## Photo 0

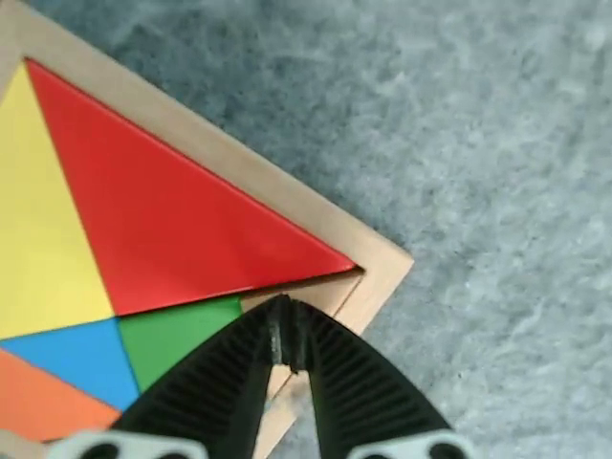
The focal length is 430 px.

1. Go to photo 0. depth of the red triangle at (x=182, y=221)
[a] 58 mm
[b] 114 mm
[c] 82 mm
[b]
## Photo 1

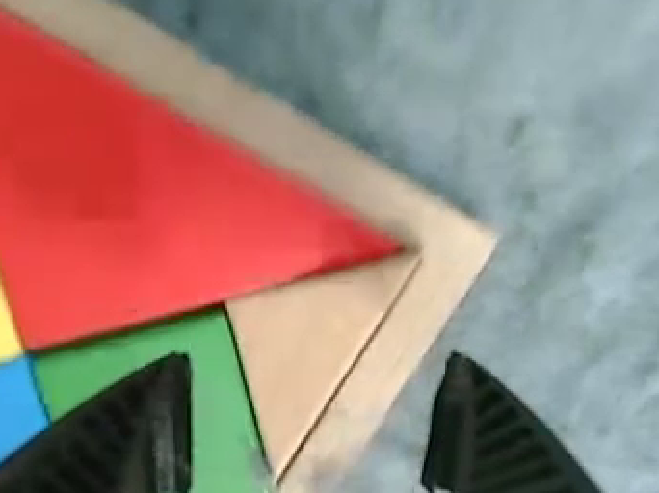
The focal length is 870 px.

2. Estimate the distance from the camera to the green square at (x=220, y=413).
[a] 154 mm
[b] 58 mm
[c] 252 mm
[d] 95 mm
[a]
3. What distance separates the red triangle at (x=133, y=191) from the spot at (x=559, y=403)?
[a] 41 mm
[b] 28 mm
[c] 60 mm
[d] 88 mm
[d]
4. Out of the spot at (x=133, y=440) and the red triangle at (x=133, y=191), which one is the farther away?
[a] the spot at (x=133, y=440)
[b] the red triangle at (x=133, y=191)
[b]
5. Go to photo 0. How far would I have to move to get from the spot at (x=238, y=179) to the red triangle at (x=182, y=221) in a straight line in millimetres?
19 mm
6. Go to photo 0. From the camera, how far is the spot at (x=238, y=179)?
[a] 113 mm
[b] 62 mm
[a]
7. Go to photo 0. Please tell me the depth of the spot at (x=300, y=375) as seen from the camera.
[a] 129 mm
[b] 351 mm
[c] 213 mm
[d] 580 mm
[a]
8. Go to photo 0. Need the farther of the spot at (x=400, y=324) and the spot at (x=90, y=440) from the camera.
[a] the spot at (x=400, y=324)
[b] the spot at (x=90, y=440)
[a]
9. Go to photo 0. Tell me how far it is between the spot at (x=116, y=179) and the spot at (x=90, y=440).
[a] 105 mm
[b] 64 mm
[b]
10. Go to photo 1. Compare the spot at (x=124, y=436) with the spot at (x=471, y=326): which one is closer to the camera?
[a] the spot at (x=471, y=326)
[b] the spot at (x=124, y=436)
[b]
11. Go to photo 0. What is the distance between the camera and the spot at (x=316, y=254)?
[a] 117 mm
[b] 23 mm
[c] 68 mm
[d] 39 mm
[a]
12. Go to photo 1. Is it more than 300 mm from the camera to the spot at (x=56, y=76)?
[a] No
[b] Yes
[a]
